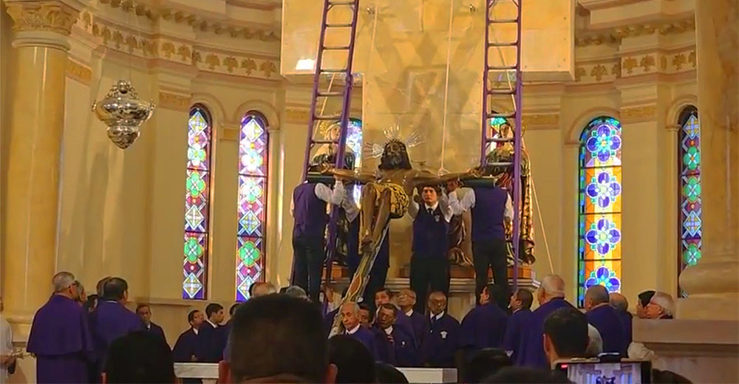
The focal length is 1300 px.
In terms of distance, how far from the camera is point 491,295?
12.1 meters

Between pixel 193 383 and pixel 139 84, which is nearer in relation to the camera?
pixel 193 383

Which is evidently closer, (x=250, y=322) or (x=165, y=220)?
(x=250, y=322)

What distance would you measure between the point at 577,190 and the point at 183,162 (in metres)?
6.32

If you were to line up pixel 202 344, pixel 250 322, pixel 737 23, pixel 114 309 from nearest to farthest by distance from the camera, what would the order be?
pixel 250 322
pixel 737 23
pixel 114 309
pixel 202 344

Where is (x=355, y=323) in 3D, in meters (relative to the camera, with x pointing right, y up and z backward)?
(-0.11, -1.01, -10.01)

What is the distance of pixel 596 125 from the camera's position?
21000 mm

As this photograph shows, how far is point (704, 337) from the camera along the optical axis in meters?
7.09

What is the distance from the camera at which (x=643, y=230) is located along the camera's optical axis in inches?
786

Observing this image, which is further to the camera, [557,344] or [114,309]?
[114,309]

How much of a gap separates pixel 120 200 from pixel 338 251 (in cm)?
494

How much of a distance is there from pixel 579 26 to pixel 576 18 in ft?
0.52

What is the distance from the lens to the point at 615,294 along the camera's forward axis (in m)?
11.8

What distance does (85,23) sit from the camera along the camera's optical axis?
57.4ft

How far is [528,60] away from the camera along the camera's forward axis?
16.7 meters

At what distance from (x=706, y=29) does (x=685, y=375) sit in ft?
7.22

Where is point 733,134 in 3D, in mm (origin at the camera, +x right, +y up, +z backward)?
(2192, 345, -7828)

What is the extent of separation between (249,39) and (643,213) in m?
6.81

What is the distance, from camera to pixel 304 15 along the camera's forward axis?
58.1 feet

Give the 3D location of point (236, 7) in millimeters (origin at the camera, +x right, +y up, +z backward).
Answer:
(-2136, 2953, -20812)

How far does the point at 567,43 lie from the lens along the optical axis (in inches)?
655

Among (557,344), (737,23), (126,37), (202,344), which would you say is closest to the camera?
(557,344)

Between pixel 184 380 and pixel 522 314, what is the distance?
3.11m
